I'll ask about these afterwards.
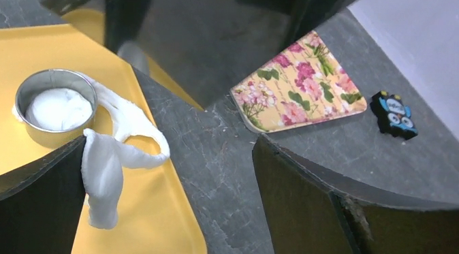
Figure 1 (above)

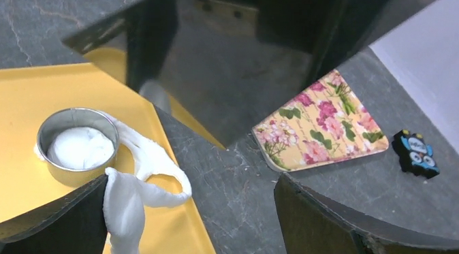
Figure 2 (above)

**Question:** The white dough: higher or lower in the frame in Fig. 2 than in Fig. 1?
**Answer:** lower

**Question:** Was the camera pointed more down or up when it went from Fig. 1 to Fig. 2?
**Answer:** up

